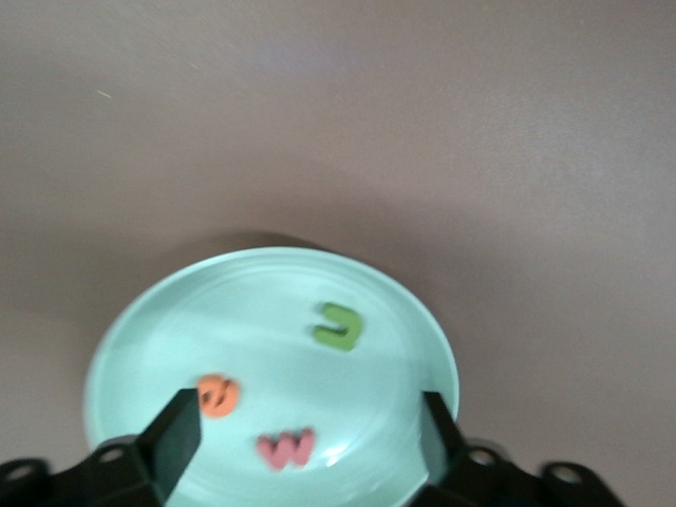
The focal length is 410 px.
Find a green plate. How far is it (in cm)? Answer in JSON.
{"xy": [343, 374], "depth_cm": 24.2}
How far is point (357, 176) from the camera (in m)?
0.212
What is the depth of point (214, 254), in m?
0.217
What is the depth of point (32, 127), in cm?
19.0
